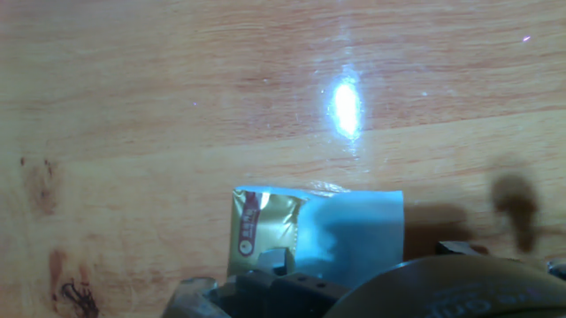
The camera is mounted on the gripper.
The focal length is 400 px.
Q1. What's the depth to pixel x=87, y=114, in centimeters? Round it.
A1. 29

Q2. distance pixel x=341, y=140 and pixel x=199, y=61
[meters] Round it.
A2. 0.11

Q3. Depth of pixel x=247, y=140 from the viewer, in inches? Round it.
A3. 11

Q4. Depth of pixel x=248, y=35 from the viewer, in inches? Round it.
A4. 11

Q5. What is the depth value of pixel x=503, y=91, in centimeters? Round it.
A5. 26

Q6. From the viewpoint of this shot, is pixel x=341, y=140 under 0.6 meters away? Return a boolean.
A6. true

